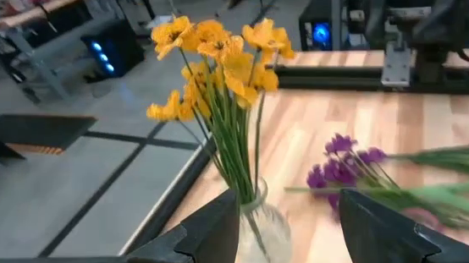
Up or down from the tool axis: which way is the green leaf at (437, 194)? It's down.
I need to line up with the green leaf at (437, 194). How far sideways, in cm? Around 21.7 centimetres to the right.
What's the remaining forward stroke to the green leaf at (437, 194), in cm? Around 22.4 centimetres forward.
